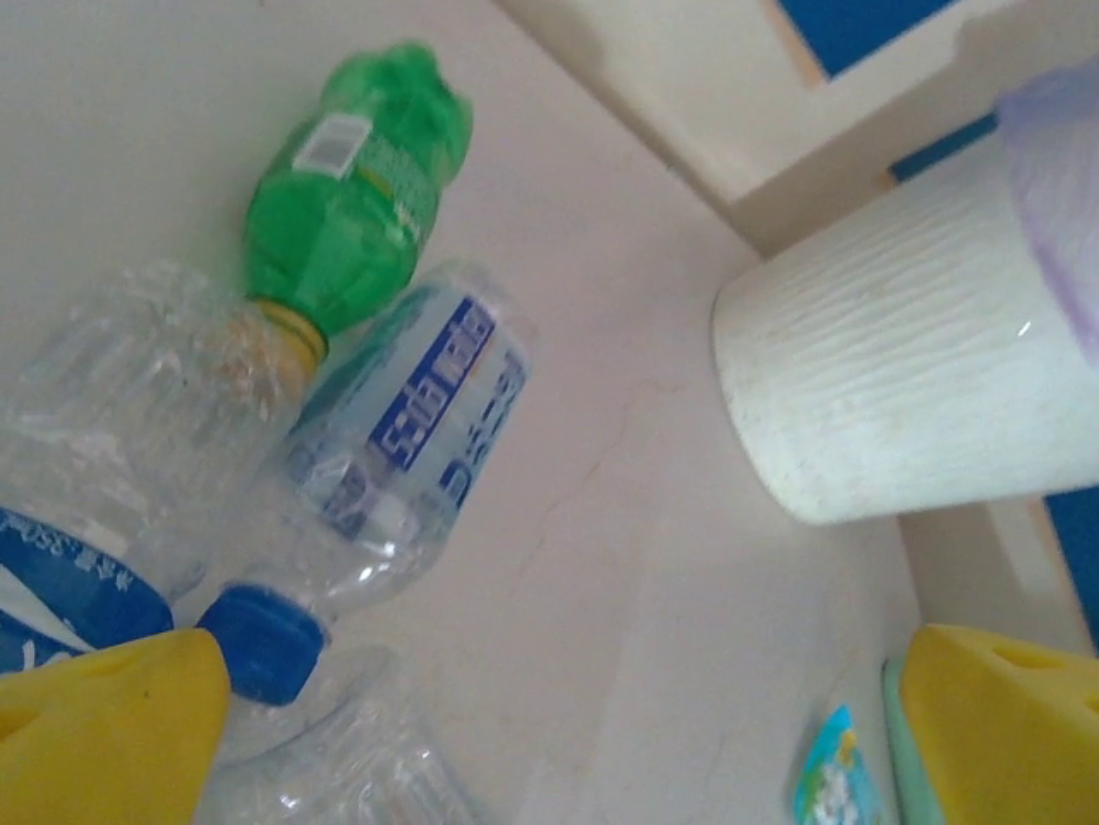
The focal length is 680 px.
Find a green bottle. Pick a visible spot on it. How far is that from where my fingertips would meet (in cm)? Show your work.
Where the fingertips would meet: pixel (561, 663), depth ≈ 9.4 cm
Green bottle: pixel (346, 201), depth ≈ 21.6 cm
Ahead = object depth − fingertip depth = 21.6 − 9.4 = 12.2 cm
Right of the fingertips ≈ -6.7 cm
Down from the fingertips ≈ -10.2 cm
Straight-line distance = √(ahead² + right² + down²) = √(12.2² + (-6.7)² + (-10.2)²) = 17.3 cm
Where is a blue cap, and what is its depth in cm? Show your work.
Location: (272, 640)
Edge pixels: (206, 612), (308, 675)
Size in the image = √((308 − 206)² + (675 − 612)²) = 120 px
Physical size ≈ 3.1 cm
Depth = focal length × physical size / size in the image = 680 × 3.1 / 120 = 17.6 cm
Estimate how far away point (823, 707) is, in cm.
46.1
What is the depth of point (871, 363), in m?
0.428
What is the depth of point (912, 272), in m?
0.412
